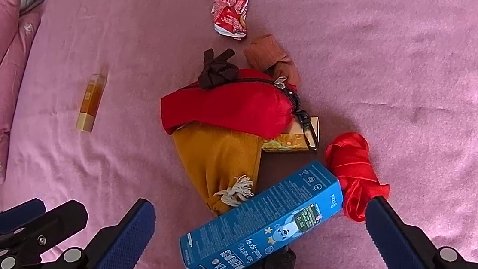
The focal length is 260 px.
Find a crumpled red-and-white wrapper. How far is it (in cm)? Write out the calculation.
Pixel: (230, 13)
Opposite edges: (210, 12), (246, 15)
Size in the image = √((246 − 210)² + (15 − 12)²) = 36 px
Physical size ≈ 5.4 cm
Distance from the camera = focal length × physical size ÷ size in the image = 260 × 5.4 ÷ 36 = 39.0 cm
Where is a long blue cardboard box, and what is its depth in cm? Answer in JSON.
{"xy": [261, 224], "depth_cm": 23.0}
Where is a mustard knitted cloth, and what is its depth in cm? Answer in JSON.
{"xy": [217, 160], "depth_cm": 27.6}
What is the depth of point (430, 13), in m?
0.299
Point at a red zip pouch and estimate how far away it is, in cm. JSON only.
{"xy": [227, 105], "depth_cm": 26.9}
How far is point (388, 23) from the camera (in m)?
0.316
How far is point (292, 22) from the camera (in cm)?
35.8
